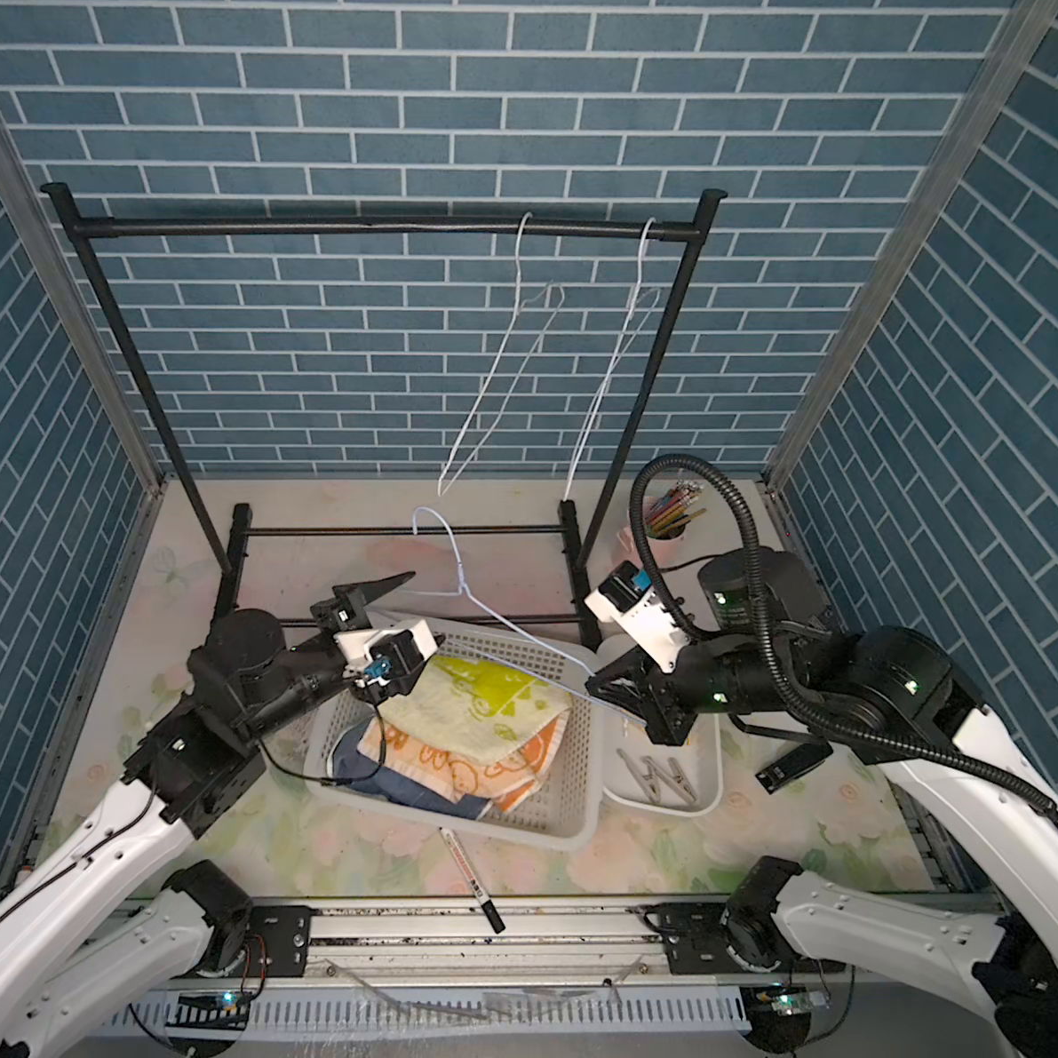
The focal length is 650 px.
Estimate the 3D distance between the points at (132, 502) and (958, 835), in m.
1.233
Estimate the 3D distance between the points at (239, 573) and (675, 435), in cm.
81.0
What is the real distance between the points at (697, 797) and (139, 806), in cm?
68.8
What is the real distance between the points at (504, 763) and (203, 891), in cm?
35.9
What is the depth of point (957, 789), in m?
0.400
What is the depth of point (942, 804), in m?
0.419
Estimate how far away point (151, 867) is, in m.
0.483
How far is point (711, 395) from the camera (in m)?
1.140
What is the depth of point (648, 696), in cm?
53.2
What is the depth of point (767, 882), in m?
0.671
